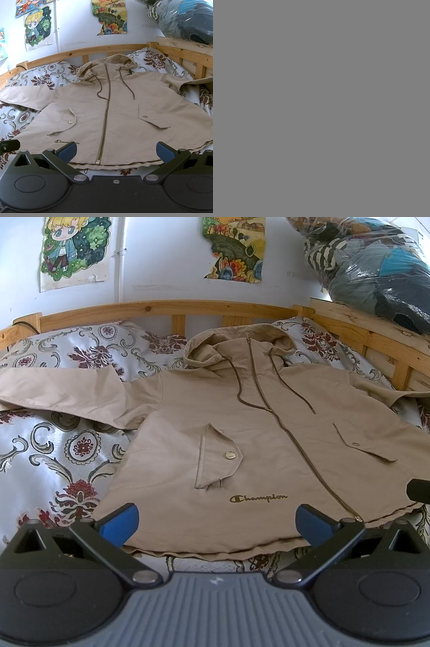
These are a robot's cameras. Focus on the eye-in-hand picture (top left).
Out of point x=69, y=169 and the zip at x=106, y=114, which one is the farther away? The zip at x=106, y=114, it's more distant.
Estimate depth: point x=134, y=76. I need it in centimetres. 59.0 cm or so.
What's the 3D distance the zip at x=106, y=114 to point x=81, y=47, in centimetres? 67.0 cm
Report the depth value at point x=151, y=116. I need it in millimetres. It's roughly 350 mm from the lens.
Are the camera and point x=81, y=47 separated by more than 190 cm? No.
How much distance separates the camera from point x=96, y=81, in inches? Around 25.0 in.
